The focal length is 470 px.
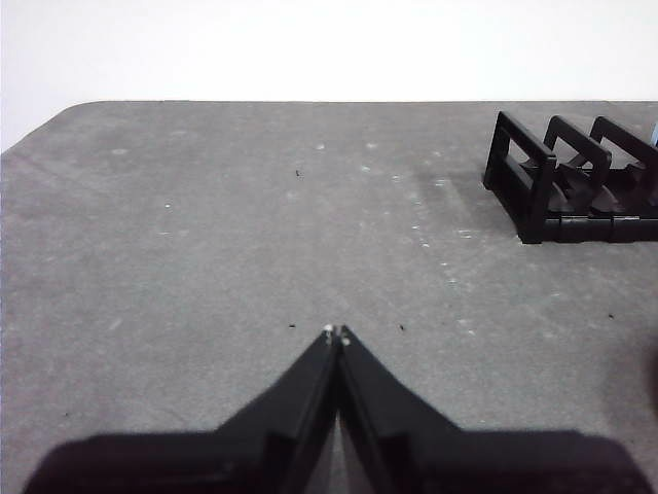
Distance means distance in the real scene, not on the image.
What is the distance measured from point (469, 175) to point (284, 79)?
363 mm

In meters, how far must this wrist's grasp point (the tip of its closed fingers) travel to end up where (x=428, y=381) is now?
0.162

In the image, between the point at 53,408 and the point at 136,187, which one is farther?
the point at 136,187

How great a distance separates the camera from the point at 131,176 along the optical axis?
19.31 inches

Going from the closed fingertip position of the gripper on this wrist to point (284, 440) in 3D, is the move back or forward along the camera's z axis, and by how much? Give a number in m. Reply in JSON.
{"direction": "back", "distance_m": 0.057}

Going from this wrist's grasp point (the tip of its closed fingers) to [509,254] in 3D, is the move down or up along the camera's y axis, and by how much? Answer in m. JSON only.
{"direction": "up", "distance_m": 0.024}

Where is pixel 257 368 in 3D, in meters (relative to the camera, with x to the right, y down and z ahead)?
(-0.046, 0.071, 0.273)

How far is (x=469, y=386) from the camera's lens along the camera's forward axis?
26.7 centimetres

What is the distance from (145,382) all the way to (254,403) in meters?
0.203

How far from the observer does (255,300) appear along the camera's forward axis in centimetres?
32.5

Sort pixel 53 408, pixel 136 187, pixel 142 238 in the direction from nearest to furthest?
pixel 53 408, pixel 142 238, pixel 136 187

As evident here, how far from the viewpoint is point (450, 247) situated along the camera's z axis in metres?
0.389

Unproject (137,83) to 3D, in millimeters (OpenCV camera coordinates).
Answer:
(-303, -249, 714)

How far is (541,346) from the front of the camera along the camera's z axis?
0.294 meters

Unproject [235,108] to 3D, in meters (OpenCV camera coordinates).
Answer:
(-0.150, -0.208, 0.700)

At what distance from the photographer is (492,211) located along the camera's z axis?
443 millimetres

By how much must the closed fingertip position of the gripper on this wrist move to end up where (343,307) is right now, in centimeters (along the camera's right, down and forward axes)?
(0.4, 1.1, 19.8)

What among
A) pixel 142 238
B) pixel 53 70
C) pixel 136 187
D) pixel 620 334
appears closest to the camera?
pixel 620 334

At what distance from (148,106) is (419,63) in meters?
0.419

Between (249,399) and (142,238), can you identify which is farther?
(142,238)

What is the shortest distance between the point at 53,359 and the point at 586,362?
31.7 cm

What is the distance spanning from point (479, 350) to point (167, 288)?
0.709 feet

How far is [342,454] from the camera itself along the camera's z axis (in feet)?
0.747

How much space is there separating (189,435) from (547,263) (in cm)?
36.5

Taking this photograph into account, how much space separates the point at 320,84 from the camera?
0.736 meters

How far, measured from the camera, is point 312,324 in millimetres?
305

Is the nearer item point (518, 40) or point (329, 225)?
point (329, 225)
